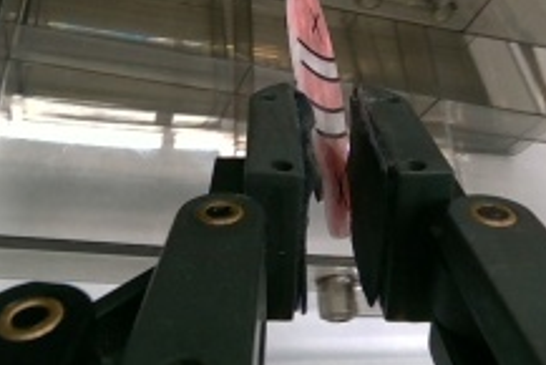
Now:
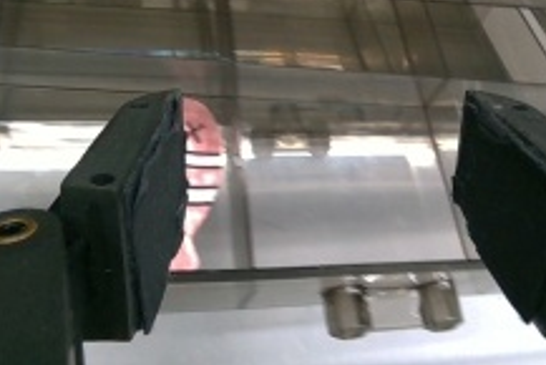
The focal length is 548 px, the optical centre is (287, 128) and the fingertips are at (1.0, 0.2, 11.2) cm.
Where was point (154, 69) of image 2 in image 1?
[181, 63]
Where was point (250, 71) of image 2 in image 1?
[263, 73]
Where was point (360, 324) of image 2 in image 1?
[348, 309]
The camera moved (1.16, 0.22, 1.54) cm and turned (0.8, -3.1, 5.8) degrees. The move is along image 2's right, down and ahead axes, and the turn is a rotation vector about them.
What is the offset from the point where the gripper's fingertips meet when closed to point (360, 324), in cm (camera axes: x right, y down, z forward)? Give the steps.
In image 1: (348, 309)
Lens distortion: small
With the camera's turn undone = (348, 309) rotated by (-0.8, 3.1, -5.8) degrees = (397, 310)
Shift in x = 397 - 360 = 37 px
Pixels from centre = 397 - 287 = 110 px
Depth = (focal length · move right - pixels from centre · move ahead) / shift = (548 · 1.16 - 110 · 1.54) / 37 = (635.68 - 169.4) / 37 = 466.28 / 37 = 12.6 cm
Right of the camera = (x - centre x) · depth / focal length = (360 - 287) · 12.6 / 548 = 1.7 cm
Down from the camera = (y - centre y) · depth / focal length = (324 - 128) · 12.6 / 548 = 4.5 cm
From the fingertips = (right, down, depth) - fingertips = (1.7, 4.5, 12.6) - (1.0, 0.2, 11.2) = (0.7, 4.3, 1.4) cm
Would closing now pinch that exact spot? no
